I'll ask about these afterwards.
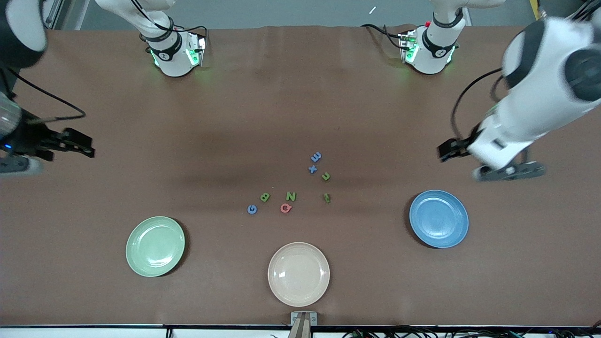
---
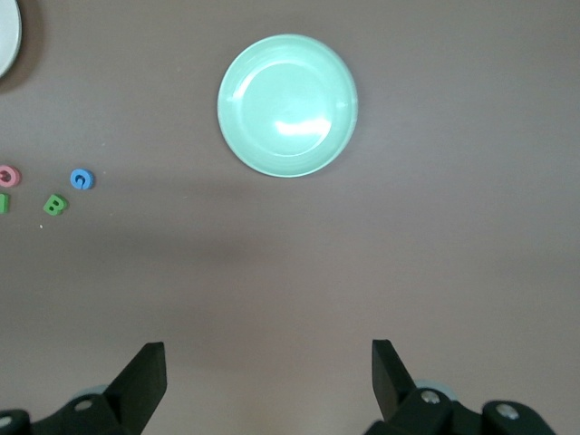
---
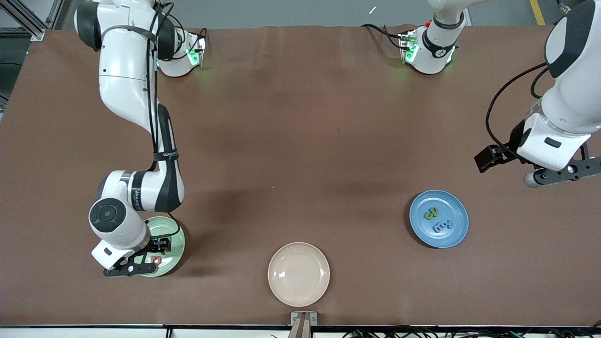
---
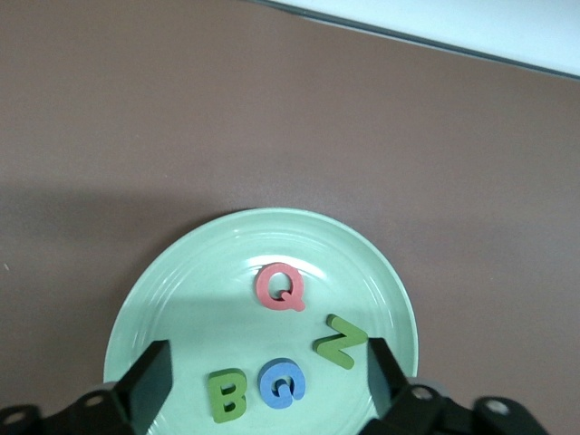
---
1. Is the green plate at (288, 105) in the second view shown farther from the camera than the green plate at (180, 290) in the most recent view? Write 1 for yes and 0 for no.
1
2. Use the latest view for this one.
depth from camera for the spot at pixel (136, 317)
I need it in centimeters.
20.6 cm
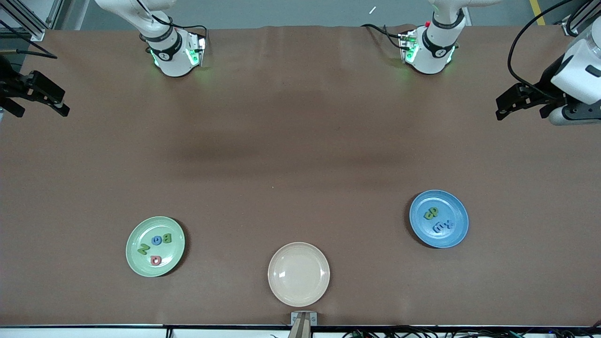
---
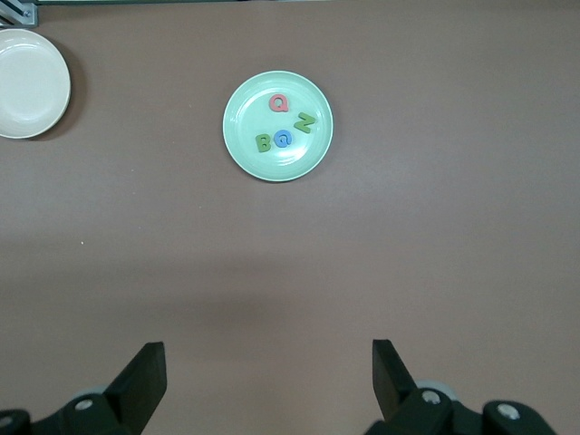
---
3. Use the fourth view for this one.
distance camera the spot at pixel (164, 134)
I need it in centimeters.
22.9 cm
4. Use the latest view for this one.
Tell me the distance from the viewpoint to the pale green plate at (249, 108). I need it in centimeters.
64.7 cm
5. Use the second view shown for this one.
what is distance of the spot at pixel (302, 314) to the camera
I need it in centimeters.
58.3 cm
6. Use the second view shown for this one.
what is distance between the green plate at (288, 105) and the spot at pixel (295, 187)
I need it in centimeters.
12.2 cm
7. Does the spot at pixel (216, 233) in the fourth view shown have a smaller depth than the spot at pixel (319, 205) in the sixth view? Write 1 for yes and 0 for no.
1
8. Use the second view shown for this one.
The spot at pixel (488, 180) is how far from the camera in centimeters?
54.1 cm
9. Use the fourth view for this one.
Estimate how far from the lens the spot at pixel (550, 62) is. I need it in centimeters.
30.0 cm
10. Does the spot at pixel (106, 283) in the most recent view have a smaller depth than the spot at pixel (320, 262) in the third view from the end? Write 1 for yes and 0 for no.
0
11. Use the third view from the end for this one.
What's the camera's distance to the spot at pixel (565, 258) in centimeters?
30.0 cm
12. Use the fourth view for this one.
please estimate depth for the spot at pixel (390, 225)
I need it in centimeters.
26.4 cm
